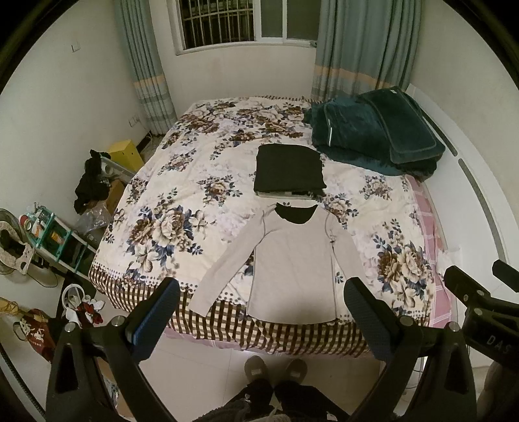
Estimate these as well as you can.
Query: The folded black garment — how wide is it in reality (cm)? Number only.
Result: 28.2
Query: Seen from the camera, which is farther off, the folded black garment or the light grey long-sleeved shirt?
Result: folded black garment
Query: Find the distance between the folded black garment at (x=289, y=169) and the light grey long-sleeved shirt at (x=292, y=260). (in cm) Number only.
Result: 37.5
